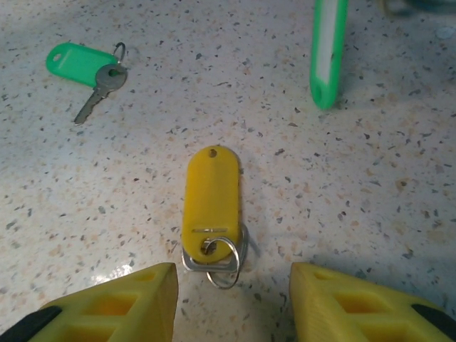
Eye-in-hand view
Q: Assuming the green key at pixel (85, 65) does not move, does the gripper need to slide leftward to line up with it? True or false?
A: True.
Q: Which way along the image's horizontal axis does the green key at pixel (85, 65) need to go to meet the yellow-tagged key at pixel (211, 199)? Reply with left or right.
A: Right.
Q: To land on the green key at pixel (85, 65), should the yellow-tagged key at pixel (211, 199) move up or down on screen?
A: Up.
